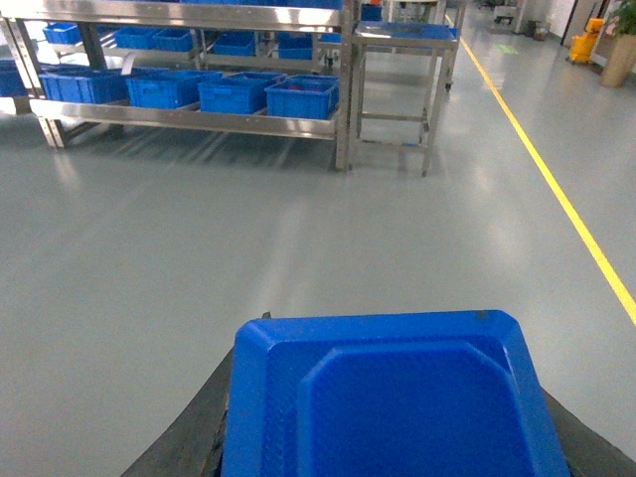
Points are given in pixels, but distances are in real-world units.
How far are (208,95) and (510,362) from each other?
251.6 centimetres

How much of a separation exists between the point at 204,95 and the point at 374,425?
8.285 ft

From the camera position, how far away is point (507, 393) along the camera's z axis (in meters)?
0.06

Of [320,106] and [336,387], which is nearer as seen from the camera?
[336,387]

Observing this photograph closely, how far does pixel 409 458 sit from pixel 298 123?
7.610 ft

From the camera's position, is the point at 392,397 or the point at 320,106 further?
the point at 320,106

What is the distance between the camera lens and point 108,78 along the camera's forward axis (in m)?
2.39

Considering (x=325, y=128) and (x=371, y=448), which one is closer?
(x=371, y=448)

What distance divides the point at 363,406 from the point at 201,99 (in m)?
2.54

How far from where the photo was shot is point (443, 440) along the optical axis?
0.198 feet

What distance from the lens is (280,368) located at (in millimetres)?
62

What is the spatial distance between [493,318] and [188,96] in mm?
2739

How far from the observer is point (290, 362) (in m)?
0.06

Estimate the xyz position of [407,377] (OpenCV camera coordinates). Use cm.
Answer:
(1.2, 2.0, 6.1)

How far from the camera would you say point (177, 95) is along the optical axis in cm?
237.3

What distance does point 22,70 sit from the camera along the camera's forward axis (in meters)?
2.38

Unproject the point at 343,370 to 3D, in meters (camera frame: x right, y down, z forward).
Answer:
(0.003, 0.018, 0.061)

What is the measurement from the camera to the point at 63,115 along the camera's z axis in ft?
7.95

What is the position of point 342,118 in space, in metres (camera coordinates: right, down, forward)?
(0.091, -0.758, 2.335)

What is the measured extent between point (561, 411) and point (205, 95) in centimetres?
252.3

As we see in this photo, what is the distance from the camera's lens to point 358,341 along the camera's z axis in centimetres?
6.3
